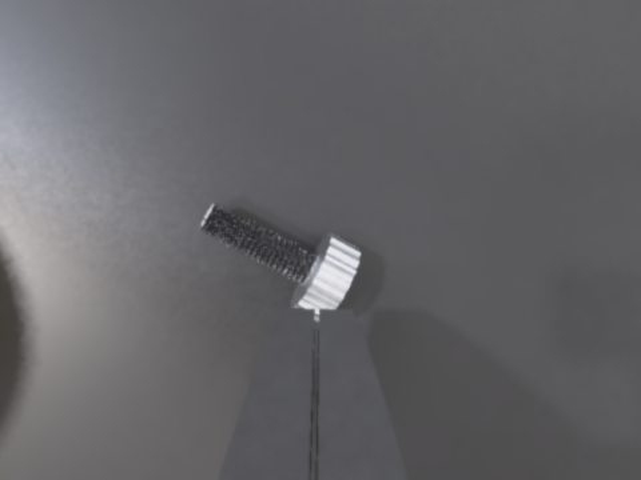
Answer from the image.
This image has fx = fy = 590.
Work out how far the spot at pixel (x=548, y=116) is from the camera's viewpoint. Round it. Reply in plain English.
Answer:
The distance from the camera to the spot at pixel (x=548, y=116) is 18 cm.
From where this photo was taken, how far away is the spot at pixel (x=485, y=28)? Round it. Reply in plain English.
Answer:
Seen from the camera, the spot at pixel (x=485, y=28) lies at a depth of 18 cm.
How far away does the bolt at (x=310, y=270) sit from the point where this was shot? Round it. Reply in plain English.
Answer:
From where the picture was taken, the bolt at (x=310, y=270) is about 16 cm away.
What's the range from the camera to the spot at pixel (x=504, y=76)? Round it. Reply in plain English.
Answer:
The image puts the spot at pixel (x=504, y=76) at a depth of 18 cm.
